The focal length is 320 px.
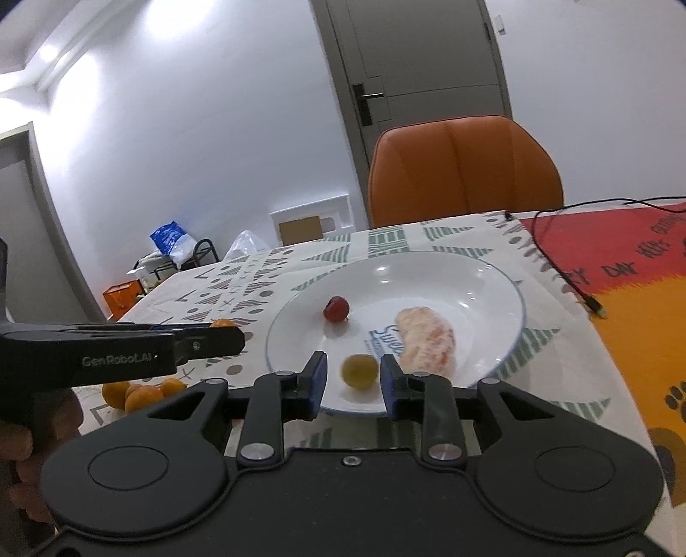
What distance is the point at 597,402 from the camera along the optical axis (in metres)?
0.15

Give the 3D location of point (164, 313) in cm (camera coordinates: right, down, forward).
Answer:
(-29.7, 4.8, 44.4)

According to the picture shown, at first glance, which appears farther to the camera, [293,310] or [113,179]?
[113,179]

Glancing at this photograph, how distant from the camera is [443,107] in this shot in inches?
55.14

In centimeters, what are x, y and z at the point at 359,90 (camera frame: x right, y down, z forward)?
(3.7, -97.4, 141.0)

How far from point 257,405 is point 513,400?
0.07 metres

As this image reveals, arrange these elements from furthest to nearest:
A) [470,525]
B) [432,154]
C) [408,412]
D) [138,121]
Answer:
1. [138,121]
2. [432,154]
3. [408,412]
4. [470,525]

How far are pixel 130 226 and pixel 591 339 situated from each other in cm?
252.4

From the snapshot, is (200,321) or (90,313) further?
(90,313)

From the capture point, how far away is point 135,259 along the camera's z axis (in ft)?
6.63

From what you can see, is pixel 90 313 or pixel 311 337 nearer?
pixel 311 337

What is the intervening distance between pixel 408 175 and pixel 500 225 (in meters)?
0.34

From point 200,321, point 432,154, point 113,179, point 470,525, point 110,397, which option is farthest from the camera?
point 113,179

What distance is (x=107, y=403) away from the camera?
249mm

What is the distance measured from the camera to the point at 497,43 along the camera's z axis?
3.803 ft

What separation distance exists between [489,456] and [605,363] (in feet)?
0.62

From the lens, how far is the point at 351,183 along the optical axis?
1.65 meters

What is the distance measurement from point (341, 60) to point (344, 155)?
524 mm

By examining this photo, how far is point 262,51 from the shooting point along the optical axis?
1.33m

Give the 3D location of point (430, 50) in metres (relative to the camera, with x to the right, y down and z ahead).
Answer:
(0.394, -1.171, 1.260)

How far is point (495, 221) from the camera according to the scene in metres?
0.44

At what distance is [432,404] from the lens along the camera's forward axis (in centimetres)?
7.8

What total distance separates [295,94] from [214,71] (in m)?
0.53
